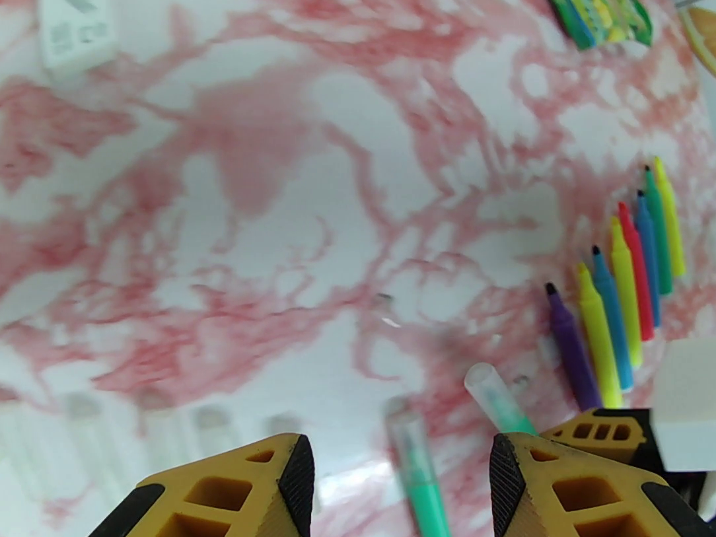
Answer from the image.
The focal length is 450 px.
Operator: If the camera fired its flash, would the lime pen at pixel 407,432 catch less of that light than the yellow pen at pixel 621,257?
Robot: no
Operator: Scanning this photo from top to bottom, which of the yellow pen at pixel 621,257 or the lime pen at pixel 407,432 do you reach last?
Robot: the lime pen
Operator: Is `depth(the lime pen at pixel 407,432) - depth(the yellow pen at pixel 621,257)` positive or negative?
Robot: negative
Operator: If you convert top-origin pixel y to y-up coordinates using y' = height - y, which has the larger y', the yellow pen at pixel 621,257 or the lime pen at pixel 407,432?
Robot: the yellow pen
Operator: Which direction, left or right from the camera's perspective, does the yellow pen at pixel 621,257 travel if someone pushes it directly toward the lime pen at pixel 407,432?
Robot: left
